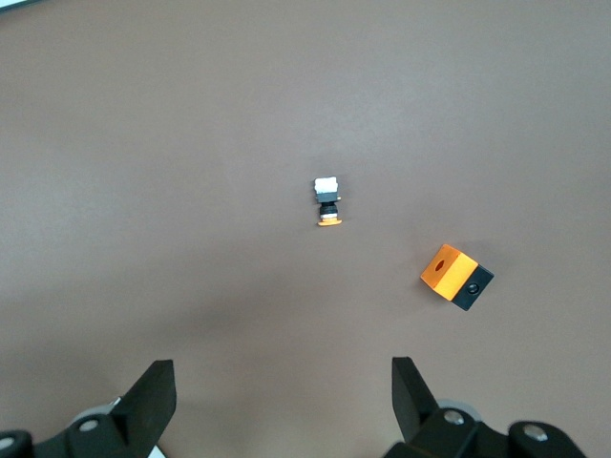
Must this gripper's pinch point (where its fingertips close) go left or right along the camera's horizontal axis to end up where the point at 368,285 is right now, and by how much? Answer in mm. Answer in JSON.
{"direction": "right", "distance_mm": 116}

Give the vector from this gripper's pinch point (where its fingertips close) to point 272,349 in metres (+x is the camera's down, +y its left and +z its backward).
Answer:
(0.153, 0.052, -0.495)

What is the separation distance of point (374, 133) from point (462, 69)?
0.551ft

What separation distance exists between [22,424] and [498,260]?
3.013 feet

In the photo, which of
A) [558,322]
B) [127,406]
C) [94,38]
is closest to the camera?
[127,406]

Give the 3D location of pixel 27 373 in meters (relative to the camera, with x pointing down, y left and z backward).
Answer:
(0.264, 0.517, -0.674)

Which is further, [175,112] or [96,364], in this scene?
[96,364]

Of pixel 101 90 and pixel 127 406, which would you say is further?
pixel 101 90

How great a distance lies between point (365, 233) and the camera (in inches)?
24.53

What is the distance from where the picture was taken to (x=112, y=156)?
610 millimetres

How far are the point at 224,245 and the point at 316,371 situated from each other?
10.99 inches

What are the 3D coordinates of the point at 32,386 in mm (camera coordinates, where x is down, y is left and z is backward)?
(290, 509, -678)

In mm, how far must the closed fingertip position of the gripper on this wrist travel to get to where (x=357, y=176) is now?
478

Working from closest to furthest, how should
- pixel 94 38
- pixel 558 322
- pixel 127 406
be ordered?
pixel 127 406
pixel 94 38
pixel 558 322

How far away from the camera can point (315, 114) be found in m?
0.594

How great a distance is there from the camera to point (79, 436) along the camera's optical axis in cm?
9.9

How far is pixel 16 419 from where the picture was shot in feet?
2.257

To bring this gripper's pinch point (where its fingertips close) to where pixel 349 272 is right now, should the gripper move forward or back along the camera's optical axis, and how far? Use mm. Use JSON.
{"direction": "forward", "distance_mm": 470}

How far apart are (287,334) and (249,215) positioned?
221mm

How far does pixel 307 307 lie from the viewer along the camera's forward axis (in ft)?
2.117

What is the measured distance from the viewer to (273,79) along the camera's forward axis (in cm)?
58.6

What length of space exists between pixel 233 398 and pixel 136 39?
63.3 cm

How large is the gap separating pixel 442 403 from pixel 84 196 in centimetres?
72.9

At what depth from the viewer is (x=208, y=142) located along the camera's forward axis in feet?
1.980

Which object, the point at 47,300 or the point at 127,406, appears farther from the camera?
the point at 47,300

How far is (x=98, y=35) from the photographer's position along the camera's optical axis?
58.0cm

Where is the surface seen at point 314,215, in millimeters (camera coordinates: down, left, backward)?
(-26, -11, -620)
